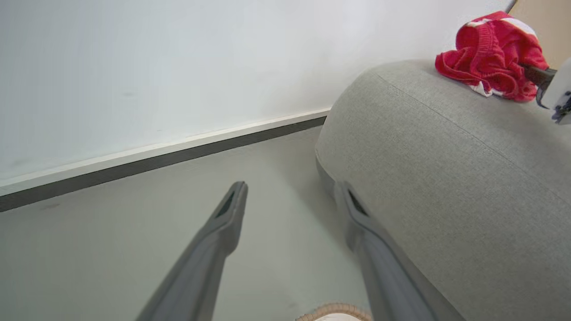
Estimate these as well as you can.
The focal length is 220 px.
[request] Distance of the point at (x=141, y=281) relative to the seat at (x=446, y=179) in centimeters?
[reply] 51.4 cm.
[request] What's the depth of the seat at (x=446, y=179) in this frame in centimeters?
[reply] 31.0 cm.
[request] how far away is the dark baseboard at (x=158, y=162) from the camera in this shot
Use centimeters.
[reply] 52.5 cm.
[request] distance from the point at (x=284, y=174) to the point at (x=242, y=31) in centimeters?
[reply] 35.6 cm.
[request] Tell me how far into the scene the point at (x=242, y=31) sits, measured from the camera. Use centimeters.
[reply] 43.5 cm.
